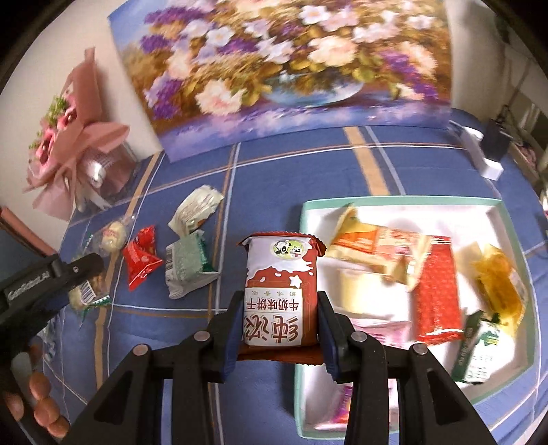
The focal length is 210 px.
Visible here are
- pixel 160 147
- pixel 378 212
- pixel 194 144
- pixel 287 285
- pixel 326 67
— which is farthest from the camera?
pixel 160 147

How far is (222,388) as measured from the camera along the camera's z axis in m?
0.174

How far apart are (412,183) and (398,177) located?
2.3 centimetres

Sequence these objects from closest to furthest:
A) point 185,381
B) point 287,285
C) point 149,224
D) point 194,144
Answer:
1. point 185,381
2. point 287,285
3. point 149,224
4. point 194,144

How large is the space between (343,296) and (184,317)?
0.181m

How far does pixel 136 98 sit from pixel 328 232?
491 millimetres

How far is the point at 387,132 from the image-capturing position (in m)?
0.300

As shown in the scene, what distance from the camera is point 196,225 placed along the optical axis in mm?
275

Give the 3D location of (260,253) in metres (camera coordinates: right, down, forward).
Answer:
(-0.009, 0.007, 0.111)

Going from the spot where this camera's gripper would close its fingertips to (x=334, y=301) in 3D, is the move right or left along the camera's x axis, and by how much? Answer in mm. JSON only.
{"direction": "right", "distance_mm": 55}

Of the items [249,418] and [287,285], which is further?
[249,418]

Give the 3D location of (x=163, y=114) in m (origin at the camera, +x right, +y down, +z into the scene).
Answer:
(-0.216, -0.241, 0.302)

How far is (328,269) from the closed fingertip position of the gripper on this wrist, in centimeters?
9.8

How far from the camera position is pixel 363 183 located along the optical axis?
0.844 feet

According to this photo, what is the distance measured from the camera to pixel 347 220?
0.194 meters

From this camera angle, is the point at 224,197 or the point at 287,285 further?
the point at 224,197

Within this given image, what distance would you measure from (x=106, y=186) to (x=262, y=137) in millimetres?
361

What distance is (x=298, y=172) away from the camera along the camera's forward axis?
0.951ft

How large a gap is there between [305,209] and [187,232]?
0.523 feet

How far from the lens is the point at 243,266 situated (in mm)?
238

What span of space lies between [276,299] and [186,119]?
37.6cm

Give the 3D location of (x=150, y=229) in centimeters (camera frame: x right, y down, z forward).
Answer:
(-18.3, -1.7, 26.5)

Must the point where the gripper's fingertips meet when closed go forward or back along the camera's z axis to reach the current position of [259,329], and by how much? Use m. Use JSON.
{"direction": "back", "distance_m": 0.035}

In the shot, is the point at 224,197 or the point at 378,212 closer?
the point at 378,212

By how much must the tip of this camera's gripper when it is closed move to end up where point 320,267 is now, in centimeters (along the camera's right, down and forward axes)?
(4.4, -0.9, 8.5)

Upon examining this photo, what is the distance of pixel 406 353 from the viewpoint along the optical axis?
65 mm

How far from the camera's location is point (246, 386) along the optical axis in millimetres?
172
